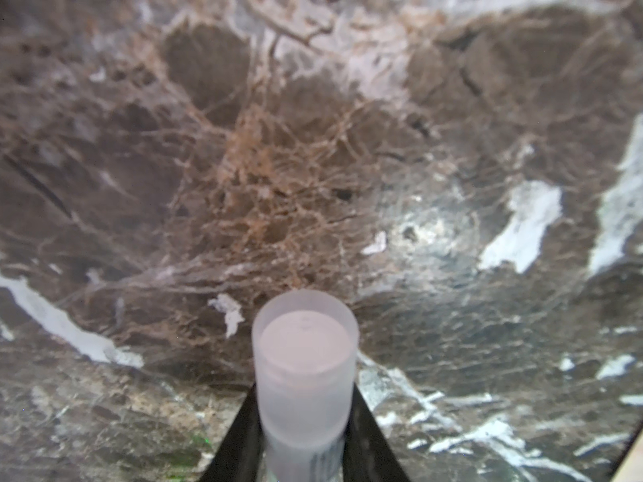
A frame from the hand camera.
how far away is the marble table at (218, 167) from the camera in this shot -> 59 mm
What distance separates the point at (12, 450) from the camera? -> 106 mm
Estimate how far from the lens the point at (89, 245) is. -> 65 mm
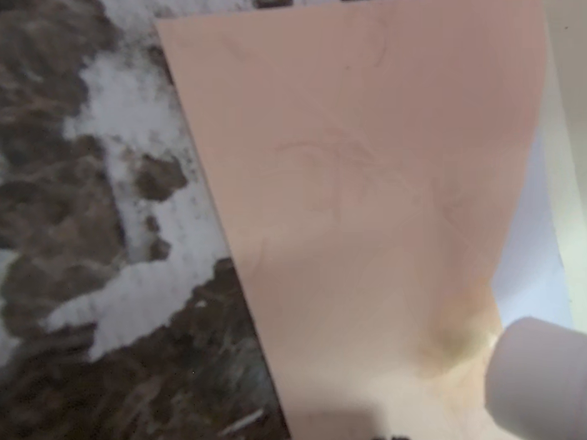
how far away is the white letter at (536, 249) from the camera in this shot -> 114 mm
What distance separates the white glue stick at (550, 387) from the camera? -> 68 mm
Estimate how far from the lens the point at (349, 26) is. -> 96 mm
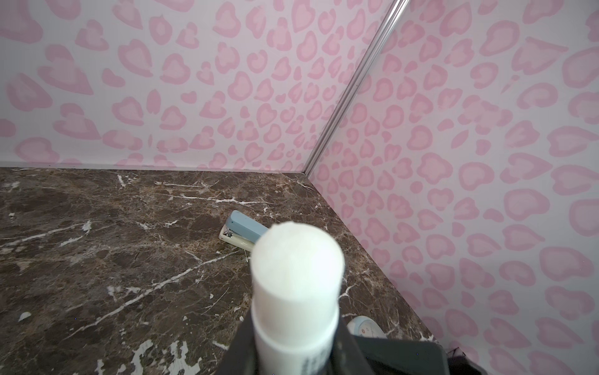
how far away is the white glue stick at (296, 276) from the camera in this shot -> 47 mm
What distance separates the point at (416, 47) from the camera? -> 635 mm
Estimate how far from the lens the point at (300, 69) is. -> 637 mm
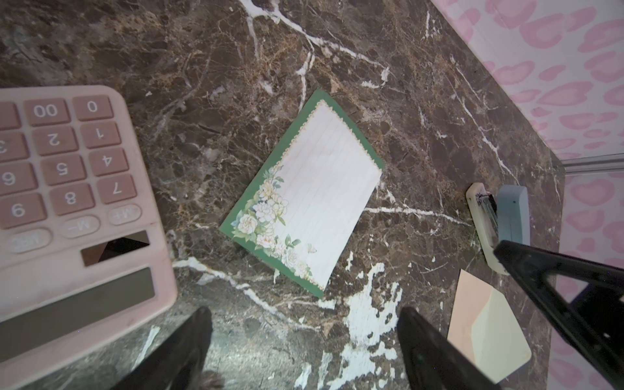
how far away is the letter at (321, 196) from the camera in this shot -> 232 mm
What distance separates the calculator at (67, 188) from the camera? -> 128 mm
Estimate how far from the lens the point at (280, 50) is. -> 215 mm
